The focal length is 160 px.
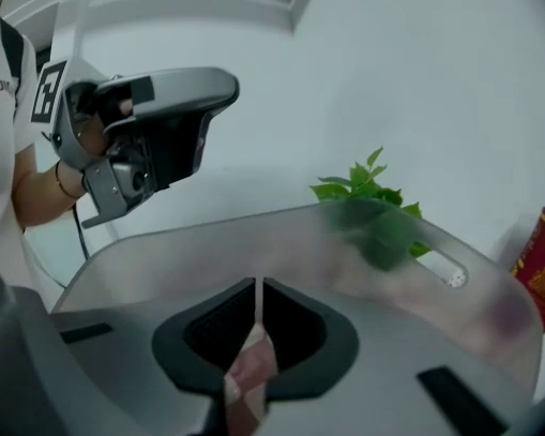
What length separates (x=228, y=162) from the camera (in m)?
0.65

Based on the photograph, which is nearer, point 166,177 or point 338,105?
point 166,177

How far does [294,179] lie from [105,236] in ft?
3.20

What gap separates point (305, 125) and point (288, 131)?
0.09 meters

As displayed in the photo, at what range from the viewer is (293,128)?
695mm

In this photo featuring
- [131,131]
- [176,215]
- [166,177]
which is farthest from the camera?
[176,215]

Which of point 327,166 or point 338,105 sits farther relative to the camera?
point 327,166

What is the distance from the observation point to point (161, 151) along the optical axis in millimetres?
122

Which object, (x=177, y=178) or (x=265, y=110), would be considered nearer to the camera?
(x=177, y=178)

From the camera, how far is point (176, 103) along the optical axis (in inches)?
3.01

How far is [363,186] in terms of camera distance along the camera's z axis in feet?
0.86

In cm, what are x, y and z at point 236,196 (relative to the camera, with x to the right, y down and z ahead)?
(-16.5, -9.6, 71.7)

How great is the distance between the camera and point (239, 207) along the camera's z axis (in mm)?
741

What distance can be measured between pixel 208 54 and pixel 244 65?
163 millimetres

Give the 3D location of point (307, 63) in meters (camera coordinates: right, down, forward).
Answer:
(0.179, -0.677, 0.533)

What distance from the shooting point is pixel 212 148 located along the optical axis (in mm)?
599

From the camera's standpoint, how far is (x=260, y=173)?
0.72 m

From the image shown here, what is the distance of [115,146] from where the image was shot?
0.09 m

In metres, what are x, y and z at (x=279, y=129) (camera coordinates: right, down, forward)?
(0.041, -0.405, 0.675)

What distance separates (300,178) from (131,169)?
771mm

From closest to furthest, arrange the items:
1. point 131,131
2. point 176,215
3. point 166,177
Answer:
point 131,131
point 166,177
point 176,215

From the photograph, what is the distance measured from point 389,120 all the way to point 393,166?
0.14 meters

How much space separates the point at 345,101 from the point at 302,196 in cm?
48.6
